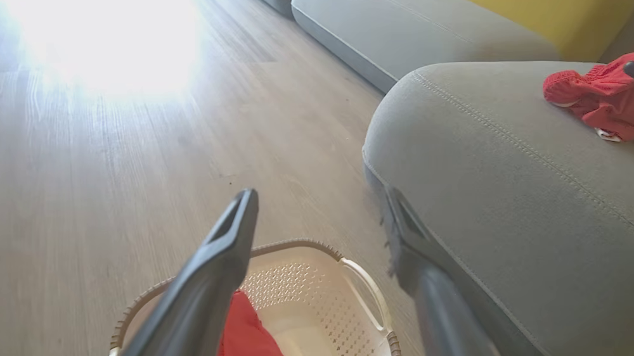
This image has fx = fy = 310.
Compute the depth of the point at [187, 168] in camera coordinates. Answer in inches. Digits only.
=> 28.9
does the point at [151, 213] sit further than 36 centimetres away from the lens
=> Yes.
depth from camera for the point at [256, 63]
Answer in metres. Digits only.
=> 1.210
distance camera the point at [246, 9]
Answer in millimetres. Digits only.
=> 1660
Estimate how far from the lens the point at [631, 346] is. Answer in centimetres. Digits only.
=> 36.8
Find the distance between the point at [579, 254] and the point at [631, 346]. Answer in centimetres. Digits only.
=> 13.2
